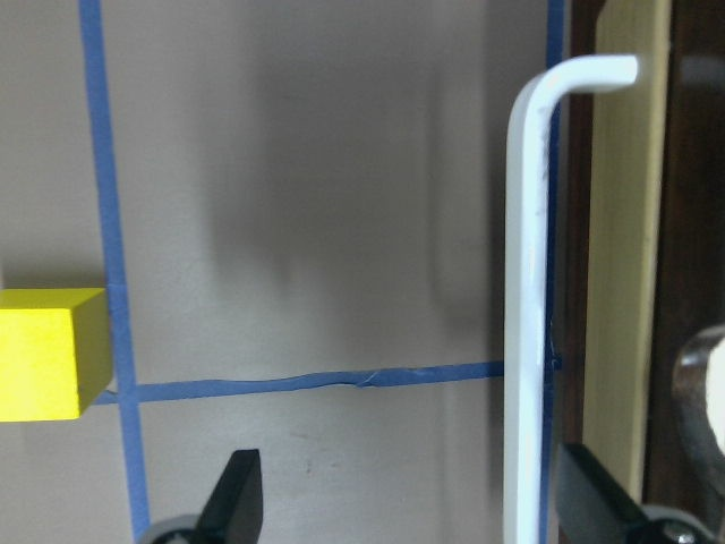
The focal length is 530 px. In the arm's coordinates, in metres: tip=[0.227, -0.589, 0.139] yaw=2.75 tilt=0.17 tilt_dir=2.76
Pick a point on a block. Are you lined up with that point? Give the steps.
Block: pixel (57, 363)
Where the gripper would land: (347, 347)
Error right in the picture: about -0.134 m
Error up in the picture: about 0.013 m (measured in the arm's xy plane; from this camera angle, the point appears below the landing spot)
Picture right, in the arm's axes = (cos(yaw), sin(yaw)) = (cos(2.75), sin(2.75)) = (-0.924, 0.382)
Picture up, in the arm's axes = (-sin(yaw), cos(yaw)) = (-0.382, -0.924)
Move = error right * picture right + error up * picture up = -0.134 * (-0.924, 0.382) + 0.013 * (-0.382, -0.924) = (0.119, -0.063) m
New position = tip + move = (0.227, -0.589) + (0.119, -0.063) = (0.346, -0.652) m
Length of the move = sqrt(0.119^2 + (-0.063)^2) = 0.135 m
Lined up (within 0.02 m)? 0.135 >= 0.02, so no
